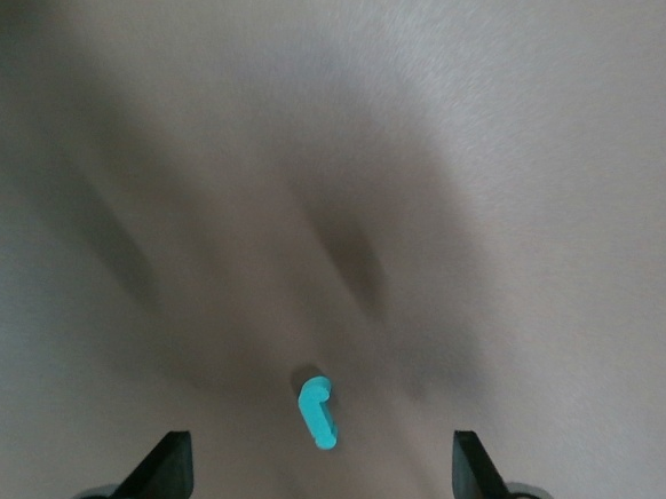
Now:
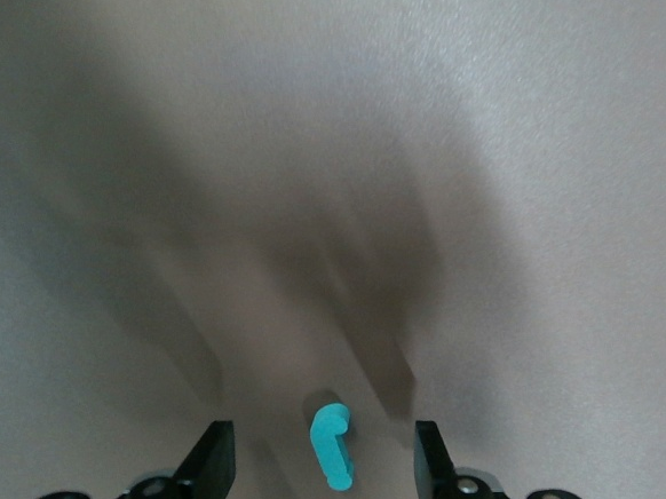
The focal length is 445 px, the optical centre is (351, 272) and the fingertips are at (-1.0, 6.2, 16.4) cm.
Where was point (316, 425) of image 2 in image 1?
[303, 395]
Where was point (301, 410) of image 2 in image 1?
[288, 381]
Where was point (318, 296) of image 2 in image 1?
[298, 286]
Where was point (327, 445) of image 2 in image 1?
[312, 410]
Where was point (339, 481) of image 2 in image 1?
[325, 441]
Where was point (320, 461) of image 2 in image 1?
[308, 425]
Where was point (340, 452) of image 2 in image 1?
[324, 417]
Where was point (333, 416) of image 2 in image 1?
[317, 387]
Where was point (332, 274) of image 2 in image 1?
[308, 265]
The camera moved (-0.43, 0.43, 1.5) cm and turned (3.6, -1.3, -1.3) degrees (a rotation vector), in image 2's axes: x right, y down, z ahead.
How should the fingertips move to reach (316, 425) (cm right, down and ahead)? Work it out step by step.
Same point in image 1: (303, 395)
Lens distortion: small
With the camera's turn undone = (303, 395) rotated by (-3.6, 1.3, 1.3) degrees = (309, 424)
Parallax in x = 309 - 316 = -7 px, too small to triangulate
Depth ~ 15.8 cm
Right of the camera = (x - centre x) * depth / focal length = (316 - 351) * 15.8 / 445 = -1.2 cm
Down from the camera = (y - centre y) * depth / focal length = (425 - 272) * 15.8 / 445 = 5.4 cm
Offset = (right, down, depth) - fingertips = (-1.2, 5.4, 15.8) - (-1.0, 6.2, 16.4) = (-0.2, -0.8, -0.6) cm
Between the fingers? yes
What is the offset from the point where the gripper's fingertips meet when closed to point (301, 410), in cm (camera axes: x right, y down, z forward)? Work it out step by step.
Same point in image 1: (288, 381)
Lens distortion: small
With the camera's turn undone = (288, 381) rotated by (-3.6, 1.3, 1.3) degrees = (294, 409)
Parallax in x = 294 - 301 = -7 px, too small to triangulate
Depth ~ 16.6 cm
Right of the camera = (x - centre x) * depth / focal length = (301 - 351) * 16.6 / 445 = -1.9 cm
Down from the camera = (y - centre y) * depth / focal length = (410 - 272) * 16.6 / 445 = 5.1 cm
Offset = (right, down, depth) - fingertips = (-1.9, 5.1, 16.6) - (-1.0, 6.2, 16.4) = (-0.9, -1.1, 0.2) cm
Between the fingers? maybe
